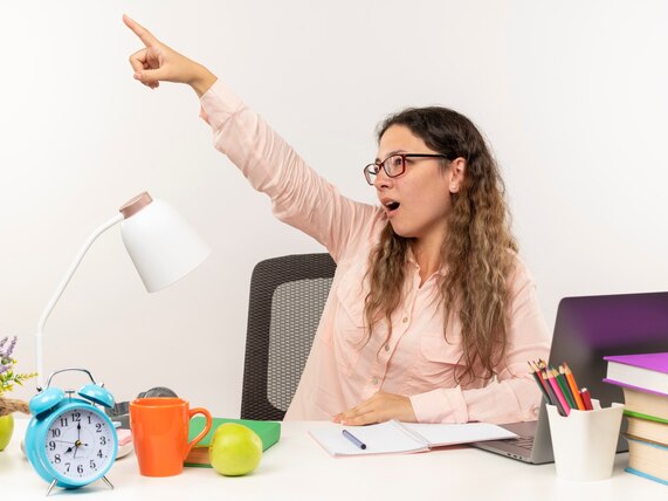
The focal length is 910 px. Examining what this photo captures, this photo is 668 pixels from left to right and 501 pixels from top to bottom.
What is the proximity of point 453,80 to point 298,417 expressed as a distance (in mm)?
1429

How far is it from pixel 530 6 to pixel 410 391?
1.64 m

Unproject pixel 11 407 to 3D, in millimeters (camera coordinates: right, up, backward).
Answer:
(-524, -256, -1475)

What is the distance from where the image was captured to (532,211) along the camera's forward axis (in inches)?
126

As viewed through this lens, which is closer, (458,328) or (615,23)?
(458,328)

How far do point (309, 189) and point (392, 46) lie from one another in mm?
1024

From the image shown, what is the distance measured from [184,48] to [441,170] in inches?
43.5

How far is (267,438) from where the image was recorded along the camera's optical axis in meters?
1.59

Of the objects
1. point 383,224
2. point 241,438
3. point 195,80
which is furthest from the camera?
point 383,224

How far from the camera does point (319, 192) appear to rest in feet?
7.72

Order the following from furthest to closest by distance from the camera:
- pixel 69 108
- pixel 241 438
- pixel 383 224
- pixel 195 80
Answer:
pixel 69 108
pixel 383 224
pixel 195 80
pixel 241 438

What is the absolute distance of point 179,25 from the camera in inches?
117

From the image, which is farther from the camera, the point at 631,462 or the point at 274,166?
the point at 274,166

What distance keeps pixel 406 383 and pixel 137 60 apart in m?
1.00

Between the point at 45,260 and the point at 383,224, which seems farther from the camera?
the point at 45,260

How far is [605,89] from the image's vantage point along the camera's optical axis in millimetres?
3270

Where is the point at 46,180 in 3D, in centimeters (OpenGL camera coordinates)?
(-94, 23, -298)

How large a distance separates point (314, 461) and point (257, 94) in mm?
1768

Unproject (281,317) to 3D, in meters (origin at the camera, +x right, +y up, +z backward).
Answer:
(-0.14, -0.18, -2.42)

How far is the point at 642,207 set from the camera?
3.29 metres

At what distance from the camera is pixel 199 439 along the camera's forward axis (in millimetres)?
1443

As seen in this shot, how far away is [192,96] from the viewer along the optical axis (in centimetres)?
300

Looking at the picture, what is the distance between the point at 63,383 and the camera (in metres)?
3.03
